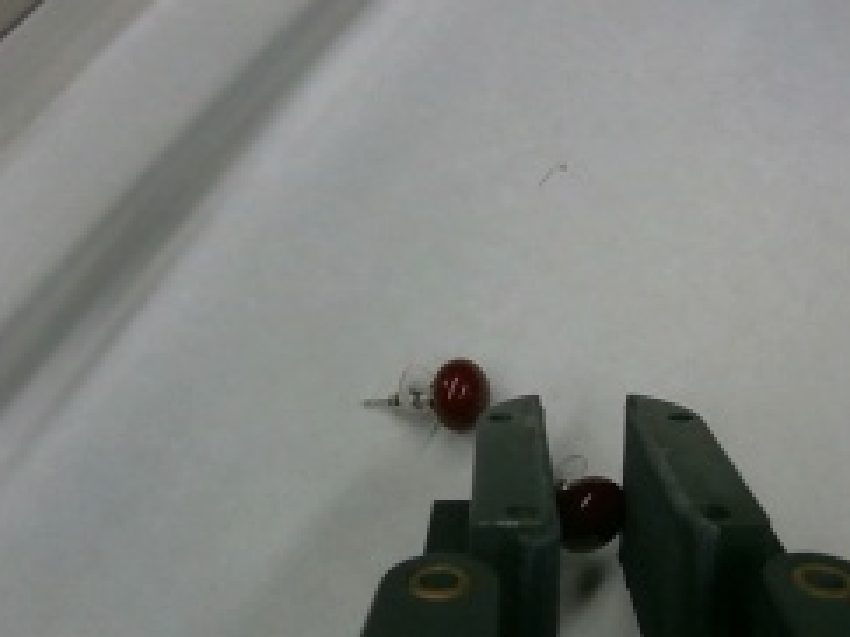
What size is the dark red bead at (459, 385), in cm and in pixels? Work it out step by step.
Real size ≈ 1.0 cm
Edge pixels: (459, 362), (459, 428)
Size in the image = 428 - 362 = 66 px
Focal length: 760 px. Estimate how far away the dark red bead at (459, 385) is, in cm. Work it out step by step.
Distance from the camera = focal length · real size / size in the image = 760 · 1.0 / 66 = 11.5 cm
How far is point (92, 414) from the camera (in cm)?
12.2
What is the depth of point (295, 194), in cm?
13.7
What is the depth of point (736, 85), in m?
0.148
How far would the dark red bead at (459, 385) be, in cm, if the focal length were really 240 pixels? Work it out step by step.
Distance from the camera = focal length · real size / size in the image = 240 · 1.0 / 66 = 3.6 cm
